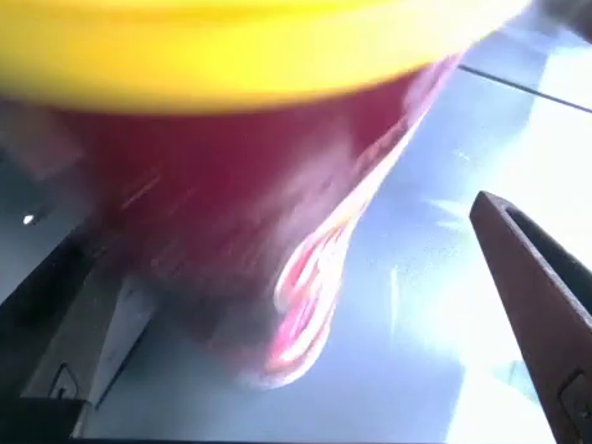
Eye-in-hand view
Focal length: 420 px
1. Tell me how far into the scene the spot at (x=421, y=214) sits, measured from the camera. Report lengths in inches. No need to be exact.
10 in.
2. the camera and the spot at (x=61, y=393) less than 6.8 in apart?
Yes.
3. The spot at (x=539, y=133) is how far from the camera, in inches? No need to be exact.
11 in.
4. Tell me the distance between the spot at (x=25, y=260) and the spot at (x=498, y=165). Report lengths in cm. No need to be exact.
25 cm.
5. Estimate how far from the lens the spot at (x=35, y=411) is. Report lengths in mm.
60 mm.
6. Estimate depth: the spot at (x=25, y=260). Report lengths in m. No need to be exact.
0.11 m.
